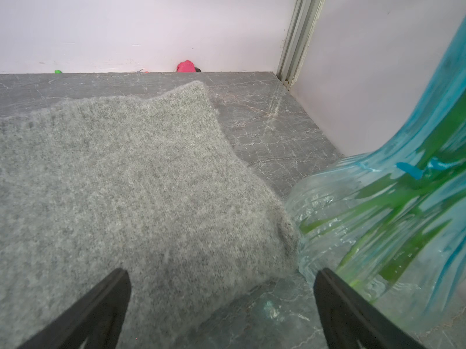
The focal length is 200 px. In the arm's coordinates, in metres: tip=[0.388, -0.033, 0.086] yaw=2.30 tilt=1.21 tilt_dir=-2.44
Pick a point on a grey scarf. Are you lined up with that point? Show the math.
Grey scarf: at (120, 186)
Going straight down, the gripper lands at: (215, 314)
Gap right in the picture ≈ -0.080 m
Gap up in the picture ≈ 0.067 m
Picture right, in the arm's axes = (cos(yaw), sin(yaw)) = (cos(2.30), sin(2.30)) = (-0.666, 0.746)
Picture up, in the arm's axes = (-sin(yaw), cos(yaw)) = (-0.746, -0.666)
Move = gap right × picture right + gap up × picture up = -0.080 × (-0.666, 0.746) + 0.067 × (-0.746, -0.666) = (0.003, -0.104) m
Target = tip + move = (0.388, -0.033) + (0.003, -0.104) = (0.391, -0.137) m
Length of the move = √(0.003² + (-0.104)²) = 0.104 m
Lined up (within 0.02 m)? 0.104 ≥ 0.02, so no
